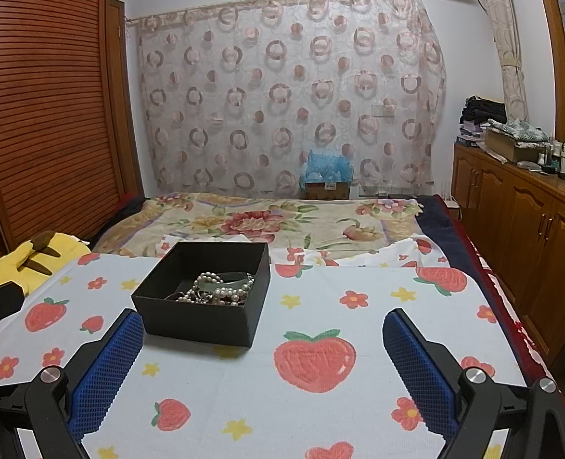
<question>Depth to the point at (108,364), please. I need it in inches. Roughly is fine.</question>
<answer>3 inches</answer>
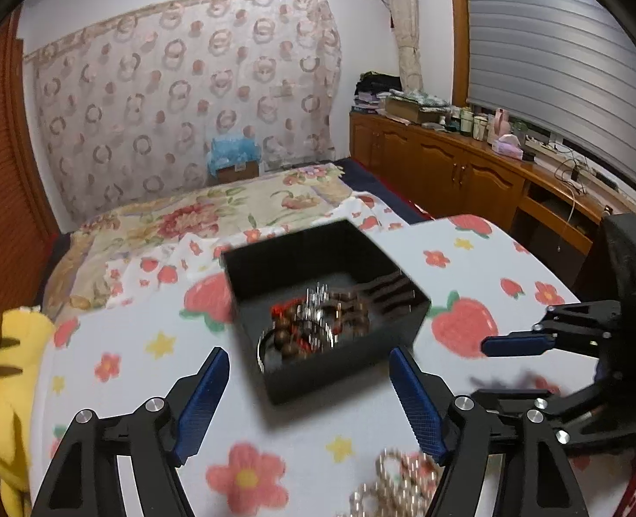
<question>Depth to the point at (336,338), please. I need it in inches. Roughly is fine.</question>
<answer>8 inches</answer>
